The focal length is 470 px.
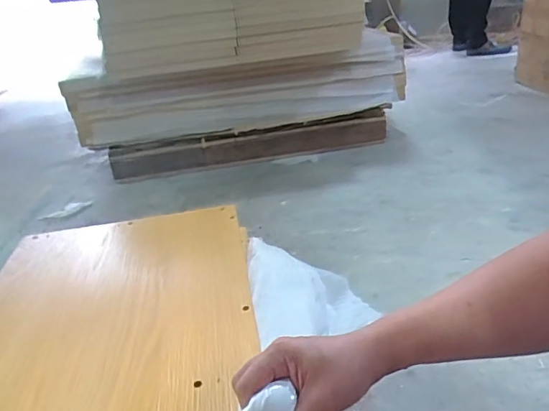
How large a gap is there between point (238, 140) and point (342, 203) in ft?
1.567

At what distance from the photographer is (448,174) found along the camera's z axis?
4.726 ft

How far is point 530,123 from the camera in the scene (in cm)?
173.2

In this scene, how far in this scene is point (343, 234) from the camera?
47.26 inches

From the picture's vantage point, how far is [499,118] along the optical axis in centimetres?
181.8

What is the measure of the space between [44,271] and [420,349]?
64.0 centimetres

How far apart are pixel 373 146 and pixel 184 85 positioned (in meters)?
0.690

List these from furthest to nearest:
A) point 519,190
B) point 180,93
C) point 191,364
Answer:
point 180,93 > point 519,190 > point 191,364

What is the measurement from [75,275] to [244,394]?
51.1 cm

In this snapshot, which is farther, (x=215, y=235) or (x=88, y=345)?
(x=215, y=235)

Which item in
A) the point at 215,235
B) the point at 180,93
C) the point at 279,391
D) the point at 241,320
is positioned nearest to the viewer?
the point at 279,391

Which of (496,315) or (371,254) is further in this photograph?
(371,254)

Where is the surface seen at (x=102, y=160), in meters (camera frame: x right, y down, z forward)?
(-0.653, -0.170, 1.798)

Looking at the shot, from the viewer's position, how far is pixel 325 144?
1703 mm

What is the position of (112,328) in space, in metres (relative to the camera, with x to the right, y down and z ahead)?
(-0.211, 0.159, 0.617)

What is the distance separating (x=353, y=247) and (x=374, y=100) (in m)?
0.766

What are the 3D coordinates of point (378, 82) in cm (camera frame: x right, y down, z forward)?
(37.1, -44.0, 169.3)

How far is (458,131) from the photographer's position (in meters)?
1.765

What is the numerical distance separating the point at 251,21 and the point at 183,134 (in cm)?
44.4

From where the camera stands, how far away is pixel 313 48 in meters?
1.505

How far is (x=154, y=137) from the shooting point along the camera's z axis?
160.7cm

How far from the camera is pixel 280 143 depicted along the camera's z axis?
1663mm

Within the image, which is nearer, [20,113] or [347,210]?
[347,210]
